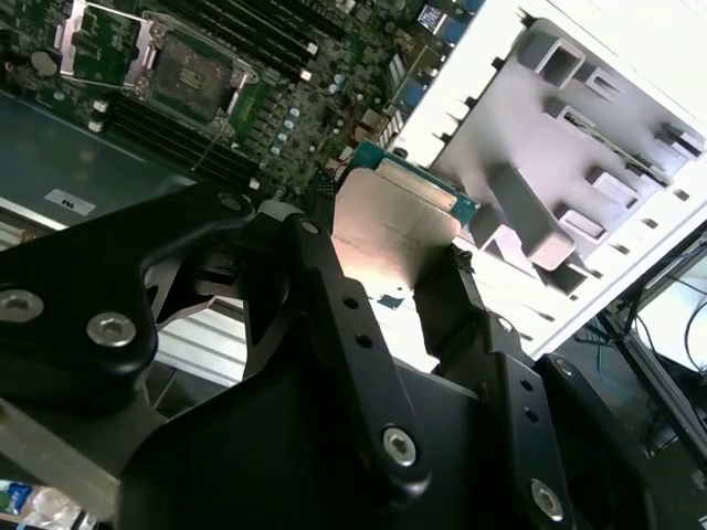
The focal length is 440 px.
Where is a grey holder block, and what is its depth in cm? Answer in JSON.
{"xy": [548, 245], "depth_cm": 32.6}
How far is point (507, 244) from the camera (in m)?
0.490
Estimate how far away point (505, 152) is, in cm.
43.1
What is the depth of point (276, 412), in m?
0.067
